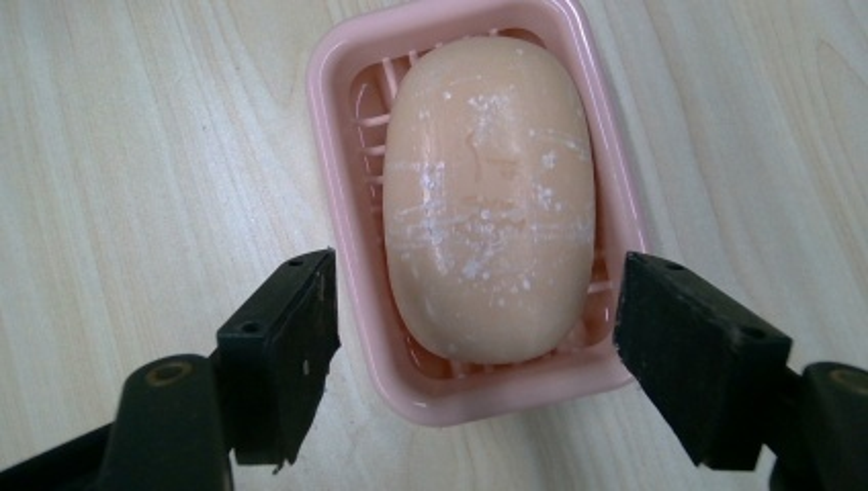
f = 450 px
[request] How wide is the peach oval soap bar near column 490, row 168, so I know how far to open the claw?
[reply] 5.6 centimeters.
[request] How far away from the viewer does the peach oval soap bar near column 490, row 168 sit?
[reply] 11.5 centimeters.
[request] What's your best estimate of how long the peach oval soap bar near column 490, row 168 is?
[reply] 8.9 centimeters.
